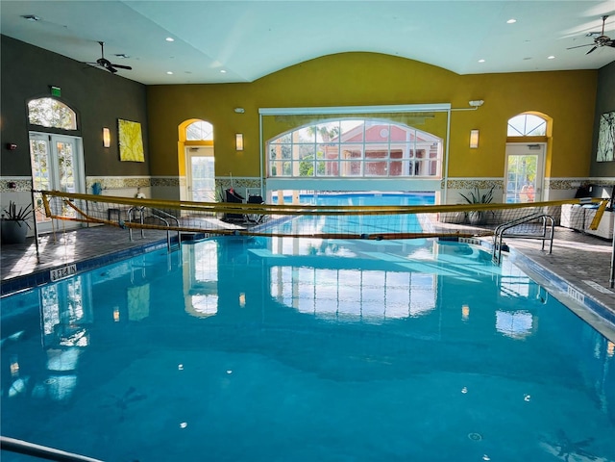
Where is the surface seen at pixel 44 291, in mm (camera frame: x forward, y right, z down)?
(5754, -3567, 815)

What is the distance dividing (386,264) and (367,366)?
4.12 meters

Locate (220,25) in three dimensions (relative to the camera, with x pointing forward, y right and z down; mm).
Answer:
(8250, -1692, -3992)

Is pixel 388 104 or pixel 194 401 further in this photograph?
pixel 388 104

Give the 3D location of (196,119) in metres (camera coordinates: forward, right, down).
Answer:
(13.26, -3.47, -3.47)

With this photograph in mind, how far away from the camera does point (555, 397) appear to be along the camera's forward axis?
3316mm

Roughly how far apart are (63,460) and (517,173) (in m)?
13.1

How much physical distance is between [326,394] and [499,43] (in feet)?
28.7

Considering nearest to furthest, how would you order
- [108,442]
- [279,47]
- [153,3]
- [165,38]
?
[108,442] < [153,3] < [165,38] < [279,47]

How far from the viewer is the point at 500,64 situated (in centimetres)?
1073

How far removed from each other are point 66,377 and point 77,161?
8.14 meters

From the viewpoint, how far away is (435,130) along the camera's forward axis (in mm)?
12102

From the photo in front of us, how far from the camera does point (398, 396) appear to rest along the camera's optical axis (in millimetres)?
3322

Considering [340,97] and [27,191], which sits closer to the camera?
[27,191]

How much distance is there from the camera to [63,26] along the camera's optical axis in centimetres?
762

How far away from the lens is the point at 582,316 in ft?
15.3

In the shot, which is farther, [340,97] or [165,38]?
[340,97]

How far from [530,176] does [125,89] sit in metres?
11.9

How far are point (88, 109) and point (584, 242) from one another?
11.6m

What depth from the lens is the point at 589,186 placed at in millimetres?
11195

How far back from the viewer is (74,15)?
7168mm

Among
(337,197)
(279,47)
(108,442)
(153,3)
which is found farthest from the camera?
(337,197)

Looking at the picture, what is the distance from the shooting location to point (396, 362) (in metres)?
3.89
